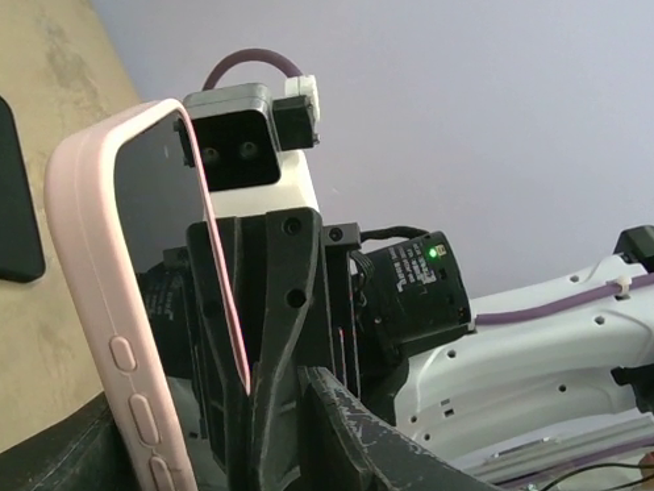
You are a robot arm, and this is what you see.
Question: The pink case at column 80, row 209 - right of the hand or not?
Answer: No.

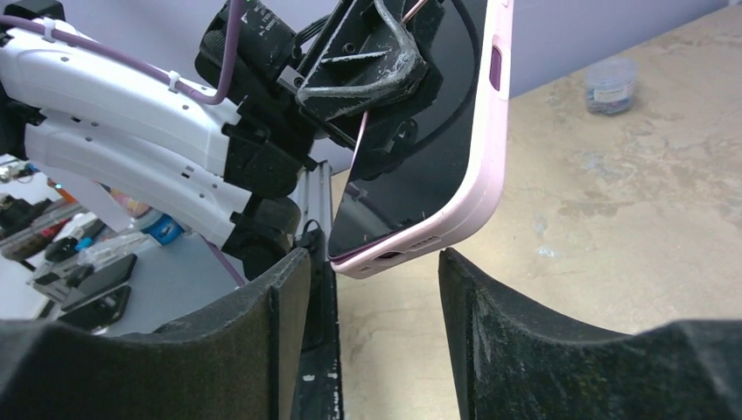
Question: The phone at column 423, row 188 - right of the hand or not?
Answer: Yes.

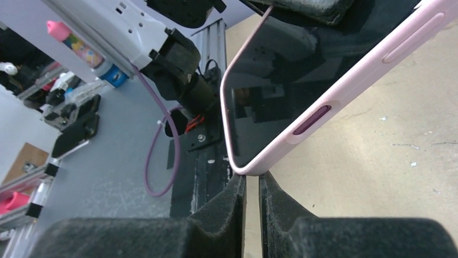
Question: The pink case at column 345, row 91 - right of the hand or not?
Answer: Yes.

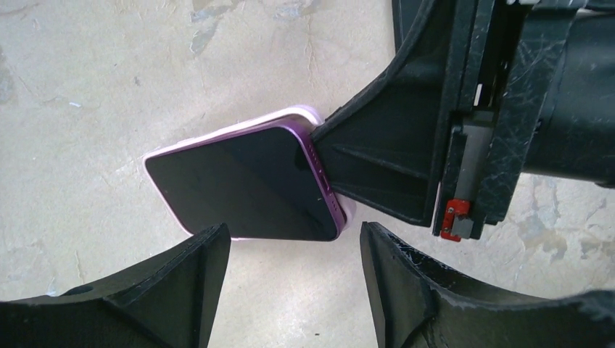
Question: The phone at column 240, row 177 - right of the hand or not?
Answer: No.

